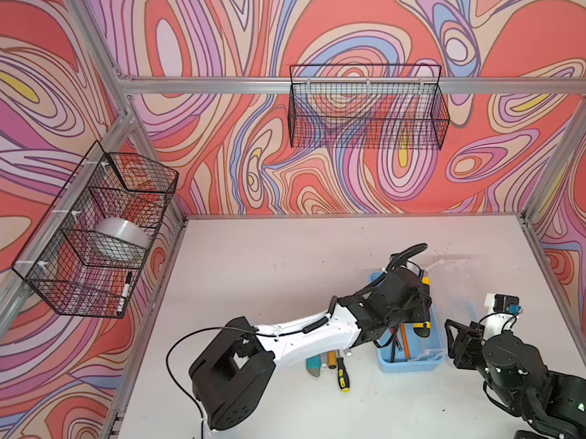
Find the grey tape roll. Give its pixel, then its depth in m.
(122, 242), 0.712 m
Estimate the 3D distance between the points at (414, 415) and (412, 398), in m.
0.039
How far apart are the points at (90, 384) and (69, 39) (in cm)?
75.0
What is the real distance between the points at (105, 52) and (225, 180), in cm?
44.0
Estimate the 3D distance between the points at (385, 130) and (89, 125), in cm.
74.0
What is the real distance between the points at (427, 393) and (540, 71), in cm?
85.2
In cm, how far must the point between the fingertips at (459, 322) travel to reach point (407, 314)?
10.2
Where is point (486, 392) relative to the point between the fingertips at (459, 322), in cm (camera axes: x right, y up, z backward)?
1.0, -9.6, 11.0
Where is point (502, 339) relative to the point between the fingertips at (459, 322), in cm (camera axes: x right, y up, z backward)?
0.1, 1.3, 18.8
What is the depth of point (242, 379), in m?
0.462
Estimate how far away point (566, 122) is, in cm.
102.5
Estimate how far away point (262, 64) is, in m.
0.912
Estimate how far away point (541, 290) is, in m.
1.056
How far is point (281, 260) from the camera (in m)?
1.120
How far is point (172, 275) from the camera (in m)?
1.088
